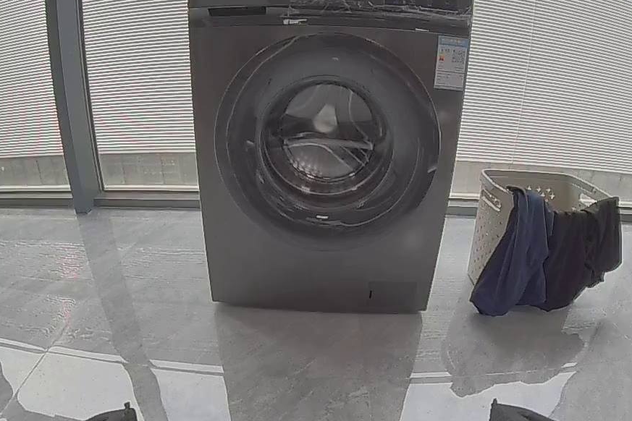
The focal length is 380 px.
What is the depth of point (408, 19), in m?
0.679
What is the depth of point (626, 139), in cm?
153.1
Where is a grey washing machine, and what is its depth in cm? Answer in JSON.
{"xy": [327, 79], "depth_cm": 75.1}
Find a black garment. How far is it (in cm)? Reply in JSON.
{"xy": [588, 245], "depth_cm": 87.8}
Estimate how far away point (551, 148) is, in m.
1.576
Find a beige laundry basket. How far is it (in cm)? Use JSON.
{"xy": [563, 191], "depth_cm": 110.1}
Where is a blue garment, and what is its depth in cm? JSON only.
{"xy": [515, 276], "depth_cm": 86.6}
